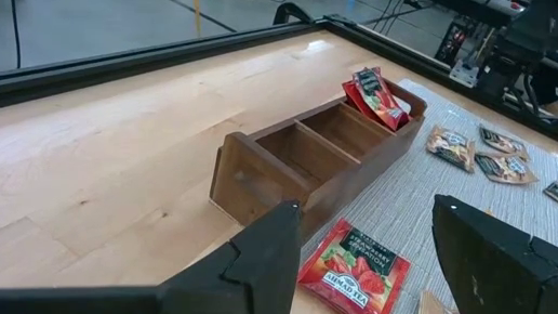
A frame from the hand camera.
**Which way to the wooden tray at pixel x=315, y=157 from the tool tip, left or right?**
The answer is left.

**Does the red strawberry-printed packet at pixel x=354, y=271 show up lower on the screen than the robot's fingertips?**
Yes.

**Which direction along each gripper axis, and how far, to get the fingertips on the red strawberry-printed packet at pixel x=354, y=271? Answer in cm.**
Move 0.5 centimetres right, 11.4 centimetres down and 10.7 centimetres forward.

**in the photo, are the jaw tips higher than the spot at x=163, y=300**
Yes.

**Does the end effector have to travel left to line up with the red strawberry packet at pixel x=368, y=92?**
No

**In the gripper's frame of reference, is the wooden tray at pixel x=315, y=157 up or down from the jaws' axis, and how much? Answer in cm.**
For the arm to point straight at the wooden tray at pixel x=315, y=157, its up/down shift in the end effector's frame is 5.7 centimetres down.

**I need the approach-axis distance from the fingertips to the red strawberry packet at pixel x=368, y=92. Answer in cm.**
About 27.3 centimetres.

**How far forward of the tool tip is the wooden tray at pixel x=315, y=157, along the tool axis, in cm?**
18.1 centimetres from the fingertips.

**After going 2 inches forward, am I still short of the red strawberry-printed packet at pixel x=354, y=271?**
Yes

